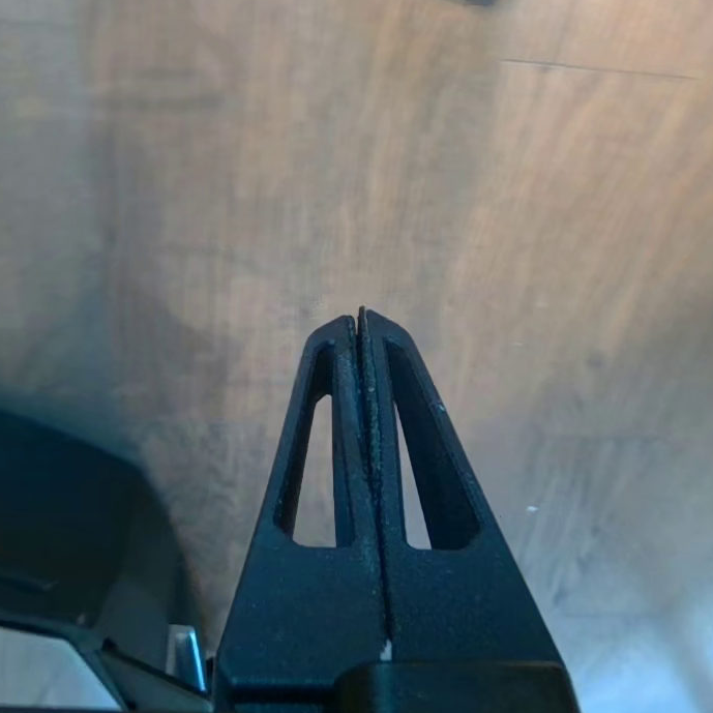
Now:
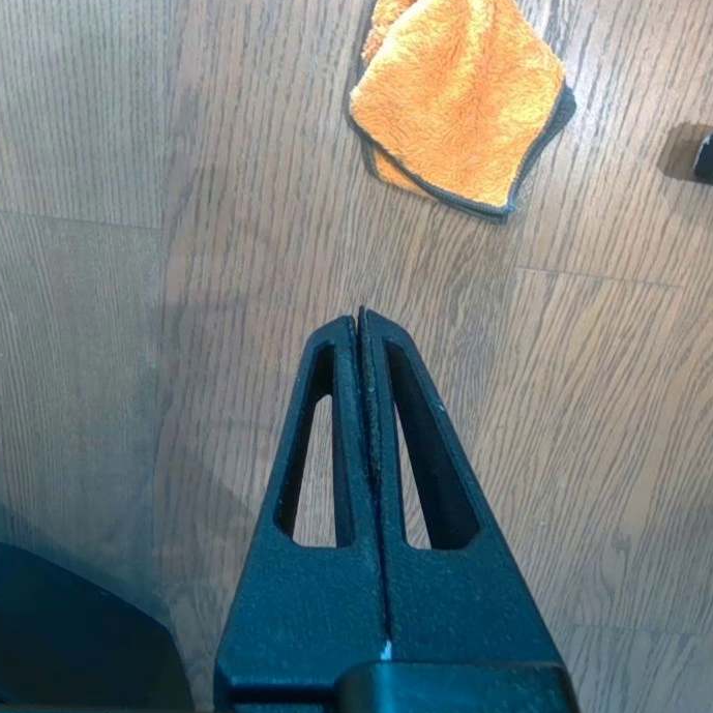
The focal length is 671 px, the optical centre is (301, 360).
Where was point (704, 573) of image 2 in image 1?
[675, 384]
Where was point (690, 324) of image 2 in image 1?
[697, 123]
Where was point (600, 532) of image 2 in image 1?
[576, 350]
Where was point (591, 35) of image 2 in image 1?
out of view
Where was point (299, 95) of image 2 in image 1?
out of view
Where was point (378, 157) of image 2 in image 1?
out of view
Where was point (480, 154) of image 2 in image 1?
out of view
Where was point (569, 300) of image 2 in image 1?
[564, 99]
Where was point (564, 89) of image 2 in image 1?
out of view
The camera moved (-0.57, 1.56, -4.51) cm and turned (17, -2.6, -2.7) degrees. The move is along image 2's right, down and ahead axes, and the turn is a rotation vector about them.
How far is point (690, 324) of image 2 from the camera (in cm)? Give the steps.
Match in image 1: (697, 123)
Lens distortion: small
Without the rotation = (697, 123) rotated by (-17, 2.6, 2.7) degrees = (722, 346)
Disparity in x = 722 - 690 = 32 px
Pixels from centre = 722 - 301 = 421 px
Depth = (focal length * move right - pixels from centre * move ahead) / disparity = (671 * (-0.57) - 421 * (-4.51)) / 32 = (-382.47 - (-1898.71)) / 32 = 1516.24 / 32 = 47.4 cm
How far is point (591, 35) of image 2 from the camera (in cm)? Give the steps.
Match in image 1: out of view, so can't triangulate
Depth by eye ≈ 41.4 cm
